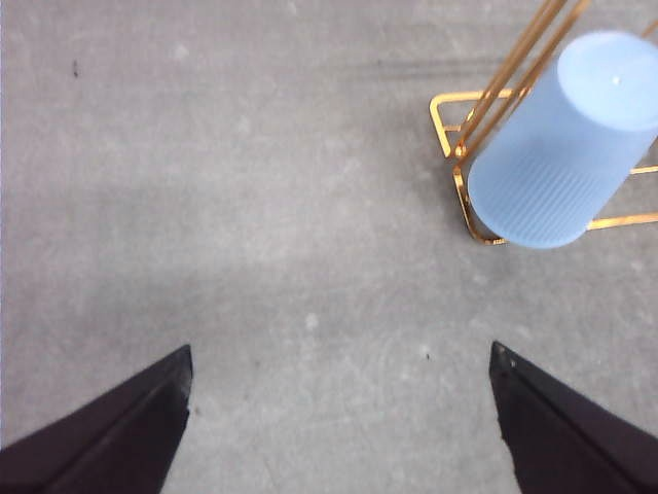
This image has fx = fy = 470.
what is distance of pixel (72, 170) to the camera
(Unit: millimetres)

321 millimetres

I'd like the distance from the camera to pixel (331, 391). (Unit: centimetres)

29.2 centimetres

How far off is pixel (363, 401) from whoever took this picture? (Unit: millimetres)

292 millimetres

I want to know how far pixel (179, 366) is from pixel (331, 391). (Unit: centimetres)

19.2 centimetres

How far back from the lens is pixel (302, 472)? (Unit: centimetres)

27.3 centimetres

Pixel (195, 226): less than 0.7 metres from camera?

yes

